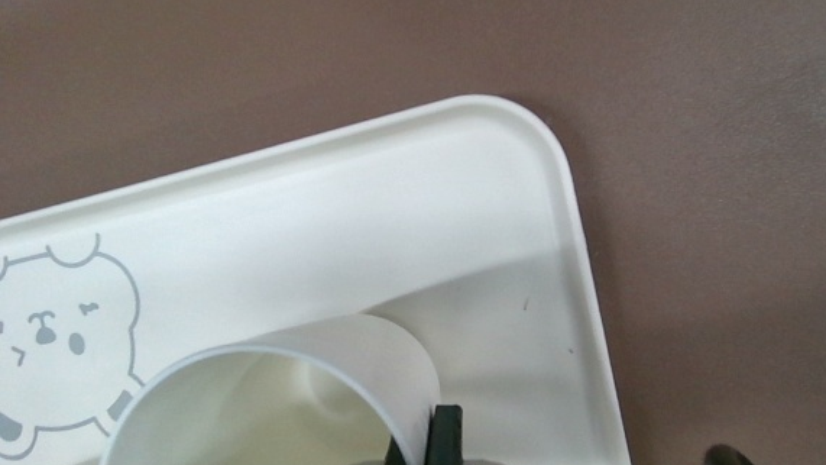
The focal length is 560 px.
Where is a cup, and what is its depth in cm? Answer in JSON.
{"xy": [291, 406], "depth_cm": 20.5}
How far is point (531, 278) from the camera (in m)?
0.199
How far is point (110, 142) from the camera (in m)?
0.235
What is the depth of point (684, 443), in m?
0.194
